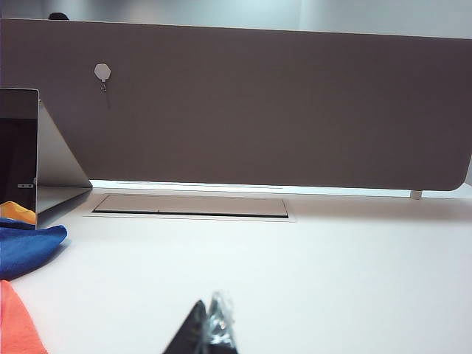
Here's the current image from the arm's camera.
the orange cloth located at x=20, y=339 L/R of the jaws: left
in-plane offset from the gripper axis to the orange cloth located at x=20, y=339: left: 7.8 inches, down: 8.3 inches
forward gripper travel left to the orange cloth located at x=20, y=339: 4.7 inches
